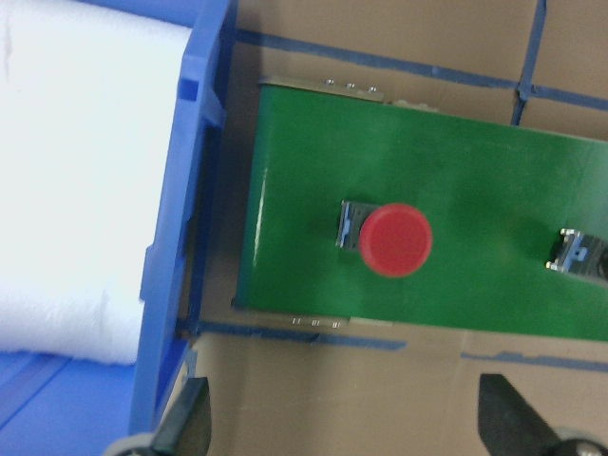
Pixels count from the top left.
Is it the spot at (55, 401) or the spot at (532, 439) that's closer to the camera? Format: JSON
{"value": "spot at (532, 439)"}
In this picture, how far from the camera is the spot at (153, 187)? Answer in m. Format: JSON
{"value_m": 0.334}
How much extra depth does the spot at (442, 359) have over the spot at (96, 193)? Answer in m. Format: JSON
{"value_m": 0.085}
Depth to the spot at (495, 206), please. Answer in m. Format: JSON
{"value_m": 0.321}
